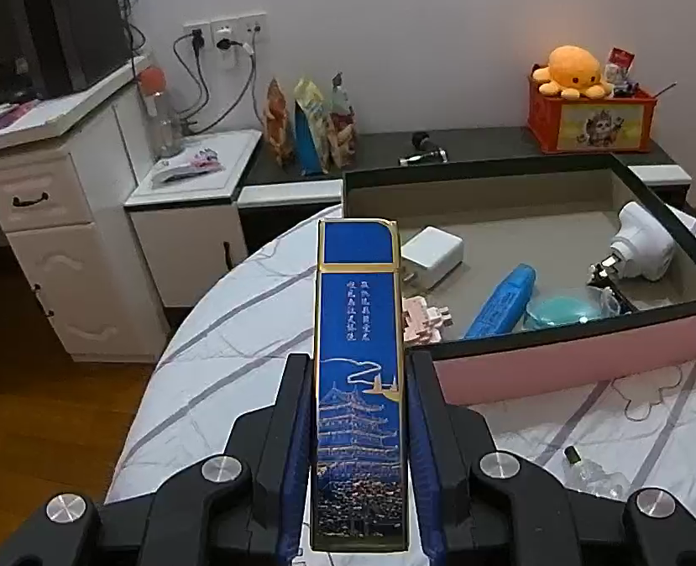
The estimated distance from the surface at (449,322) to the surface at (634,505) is 30.3 centimeters.
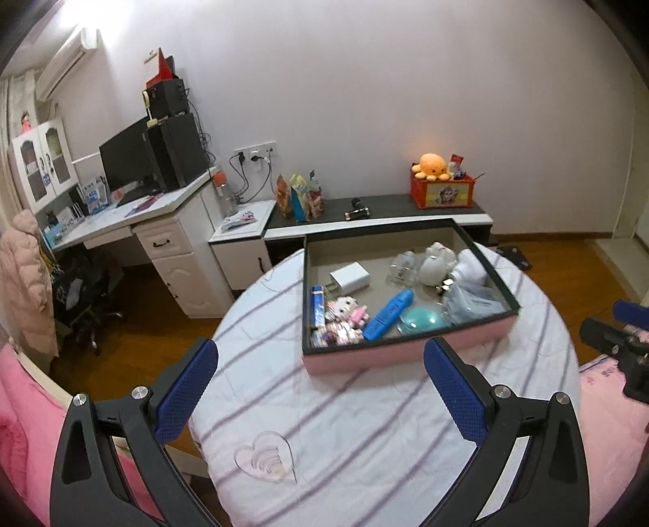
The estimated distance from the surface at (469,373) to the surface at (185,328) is 155.4 centimeters.
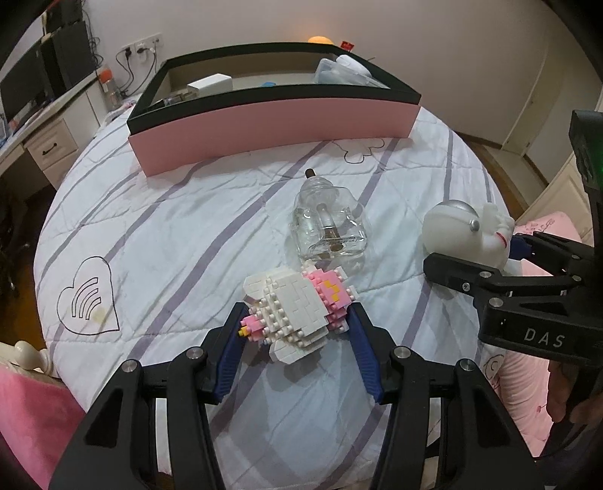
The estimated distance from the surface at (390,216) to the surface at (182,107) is 18.0 centimeters.
